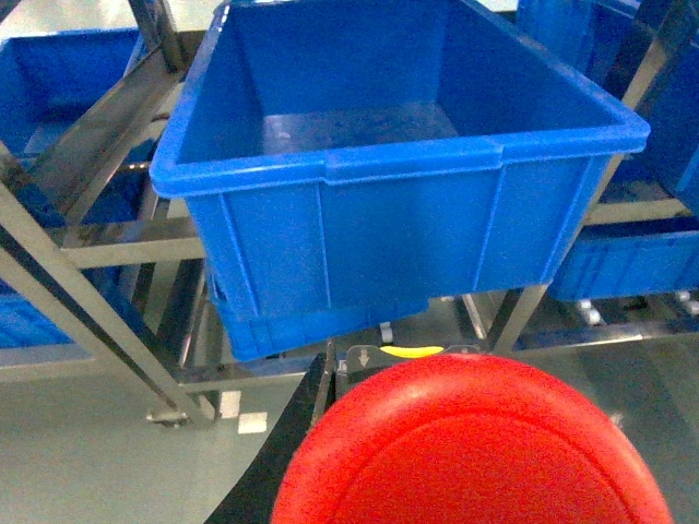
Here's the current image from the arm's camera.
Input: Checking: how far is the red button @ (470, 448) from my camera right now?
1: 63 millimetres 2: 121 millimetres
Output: 1: 63 millimetres
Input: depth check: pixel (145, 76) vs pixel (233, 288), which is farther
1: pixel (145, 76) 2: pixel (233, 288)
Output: 1: pixel (145, 76)
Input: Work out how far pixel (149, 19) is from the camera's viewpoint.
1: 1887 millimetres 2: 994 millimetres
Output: 2: 994 millimetres
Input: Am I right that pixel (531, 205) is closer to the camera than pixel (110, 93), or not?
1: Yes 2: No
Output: 1: Yes
